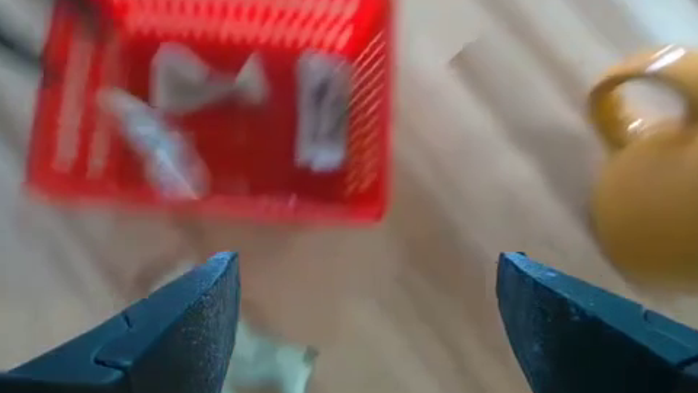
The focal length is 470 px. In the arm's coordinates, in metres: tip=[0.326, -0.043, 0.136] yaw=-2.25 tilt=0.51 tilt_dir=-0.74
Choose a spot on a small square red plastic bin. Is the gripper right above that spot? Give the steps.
Small square red plastic bin: at (237, 10)
Where the gripper would land: (341, 263)
Offset right in the image ~ -0.054 m
Offset up in the image ~ 0.126 m
Image right, in the arm's axes = (cos(yaw), sin(yaw)) = (cos(-2.25), sin(-2.25)) = (-0.628, -0.778)
Image up, in the arm's axes = (-sin(yaw), cos(yaw)) = (0.778, -0.628)
Move = offset right * image right + offset up * image up = -0.054 * (-0.628, -0.778) + 0.126 * (0.778, -0.628) = (0.132, -0.037) m
Target = tip + move = (0.326, -0.043) + (0.132, -0.037) = (0.458, -0.080) m
Length of the move = sqrt(0.132**2 + (-0.037)**2) = 0.137 m
Lined up (within 0.02 m)? 0.137 >= 0.02, so no
